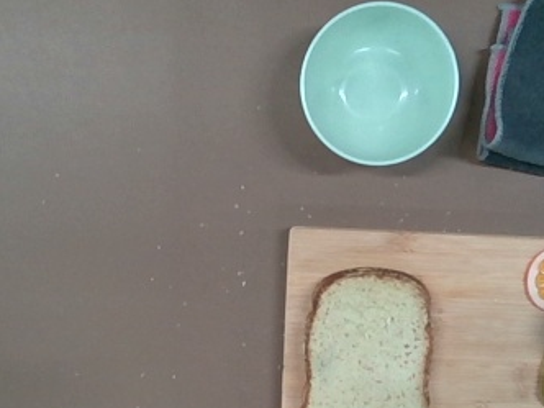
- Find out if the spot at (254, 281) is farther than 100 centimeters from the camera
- no
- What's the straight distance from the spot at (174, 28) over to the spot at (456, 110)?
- 24.5 centimeters
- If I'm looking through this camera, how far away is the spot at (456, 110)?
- 54.1 centimeters
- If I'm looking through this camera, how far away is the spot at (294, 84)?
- 54.5 centimeters
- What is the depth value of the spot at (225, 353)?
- 56.5 centimeters
